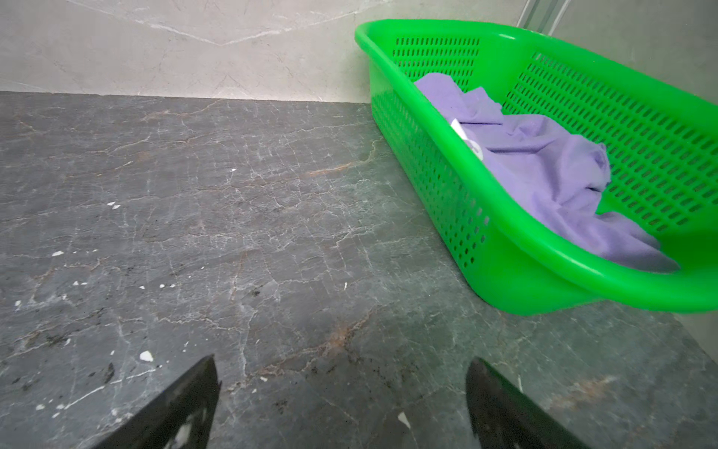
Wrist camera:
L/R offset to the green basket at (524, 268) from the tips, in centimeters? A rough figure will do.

10 cm right to line up with the green basket at (524, 268).

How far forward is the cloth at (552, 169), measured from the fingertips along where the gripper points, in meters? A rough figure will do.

0.17 m in the pointing direction.

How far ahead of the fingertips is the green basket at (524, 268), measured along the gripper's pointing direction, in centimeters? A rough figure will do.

Looks like 5 cm.

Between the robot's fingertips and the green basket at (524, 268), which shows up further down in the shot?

In the shot, the robot's fingertips appear further down.

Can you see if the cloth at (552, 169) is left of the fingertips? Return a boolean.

False

